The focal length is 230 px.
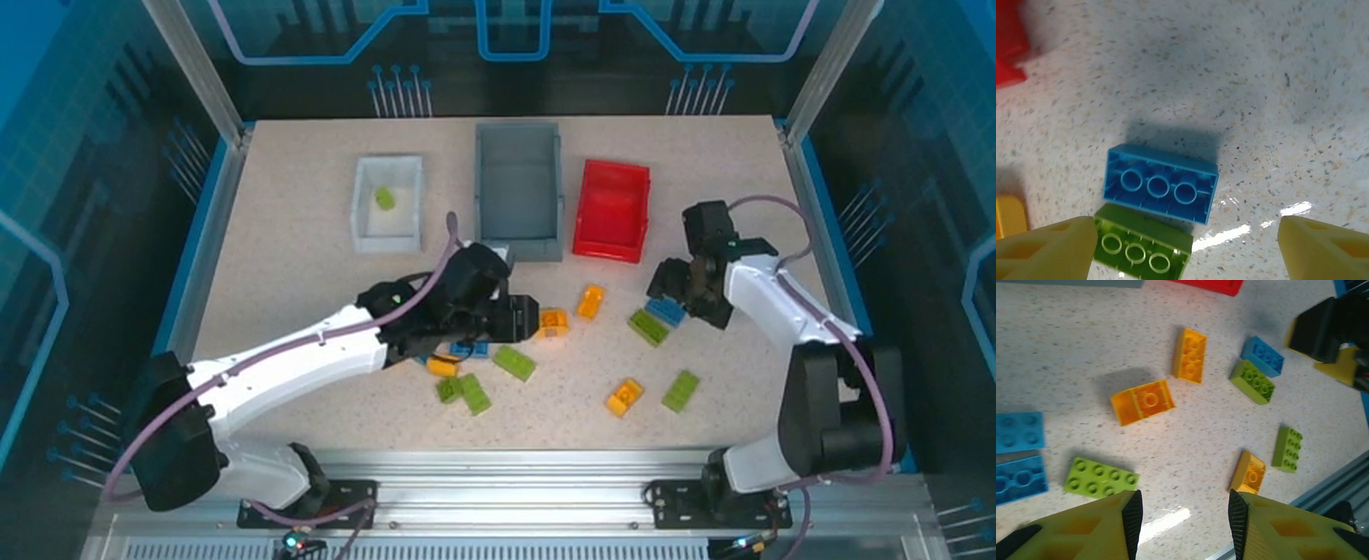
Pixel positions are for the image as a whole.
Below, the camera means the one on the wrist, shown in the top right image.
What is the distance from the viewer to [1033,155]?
6.41 inches

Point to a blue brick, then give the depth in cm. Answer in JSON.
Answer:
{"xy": [1160, 183], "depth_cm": 13.6}

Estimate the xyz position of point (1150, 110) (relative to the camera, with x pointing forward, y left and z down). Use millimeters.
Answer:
(146, 21, -20)

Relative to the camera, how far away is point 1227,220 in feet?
0.502

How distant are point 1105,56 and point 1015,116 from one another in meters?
0.080

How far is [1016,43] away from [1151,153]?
0.354 ft

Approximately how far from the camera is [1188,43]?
0.136 metres

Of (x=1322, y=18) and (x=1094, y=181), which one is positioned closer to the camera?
(x=1322, y=18)

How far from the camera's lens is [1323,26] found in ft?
0.412

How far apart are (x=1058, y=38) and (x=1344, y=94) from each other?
0.178 m

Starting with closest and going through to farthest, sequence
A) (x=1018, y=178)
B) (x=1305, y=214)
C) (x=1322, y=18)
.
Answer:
(x=1322, y=18) < (x=1305, y=214) < (x=1018, y=178)

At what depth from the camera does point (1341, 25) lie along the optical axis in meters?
0.125

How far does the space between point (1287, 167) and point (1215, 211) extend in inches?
2.12

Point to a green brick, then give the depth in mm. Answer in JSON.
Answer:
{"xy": [1145, 250], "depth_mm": 138}

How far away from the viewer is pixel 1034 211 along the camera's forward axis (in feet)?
0.561

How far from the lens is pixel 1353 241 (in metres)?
0.070

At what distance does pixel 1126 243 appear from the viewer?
0.142 m

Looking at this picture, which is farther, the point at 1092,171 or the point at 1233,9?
the point at 1092,171

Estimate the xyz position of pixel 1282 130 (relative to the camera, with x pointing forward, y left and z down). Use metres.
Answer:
(0.138, -0.061, -0.007)
